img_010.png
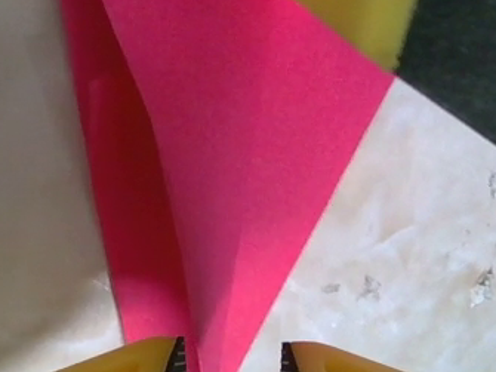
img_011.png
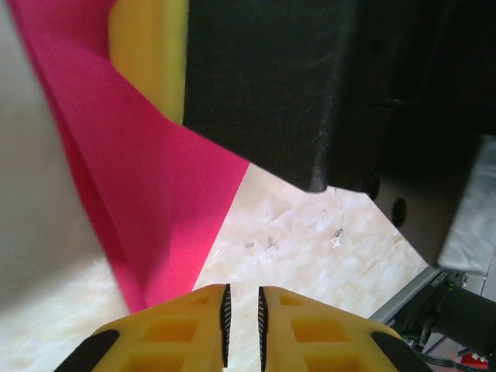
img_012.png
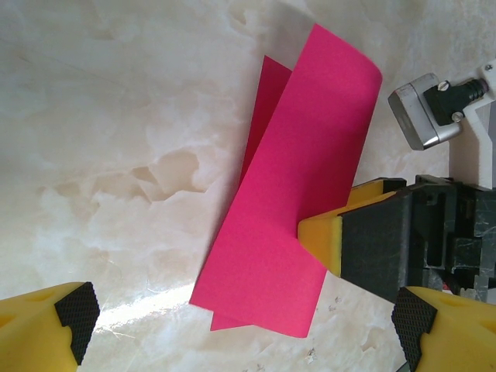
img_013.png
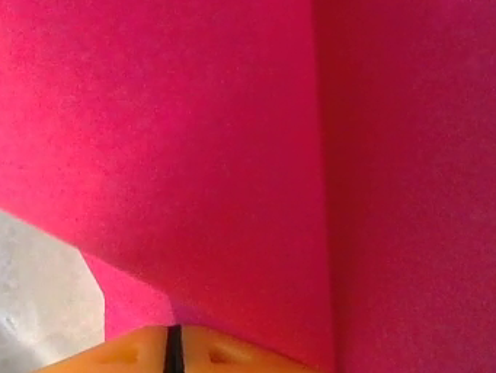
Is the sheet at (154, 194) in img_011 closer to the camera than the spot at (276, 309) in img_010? Yes
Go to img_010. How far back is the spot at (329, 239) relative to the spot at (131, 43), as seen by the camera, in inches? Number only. 2.0
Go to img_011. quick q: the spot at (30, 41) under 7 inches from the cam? Yes
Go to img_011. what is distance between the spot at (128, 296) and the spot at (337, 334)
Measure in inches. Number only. 3.2
